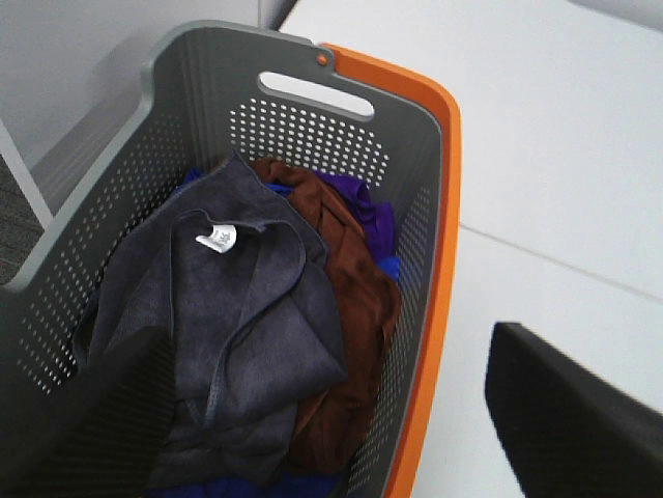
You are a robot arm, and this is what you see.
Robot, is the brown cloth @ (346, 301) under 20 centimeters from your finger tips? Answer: No.
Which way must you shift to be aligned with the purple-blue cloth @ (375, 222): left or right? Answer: Right.
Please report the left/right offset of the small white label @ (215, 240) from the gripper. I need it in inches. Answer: Left: 3.6 inches.
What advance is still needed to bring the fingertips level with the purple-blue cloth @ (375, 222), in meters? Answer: 0.420 meters.
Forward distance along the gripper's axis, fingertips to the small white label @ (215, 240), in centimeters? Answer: 29.8 centimeters.
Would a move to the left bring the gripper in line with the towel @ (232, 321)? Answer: Yes.
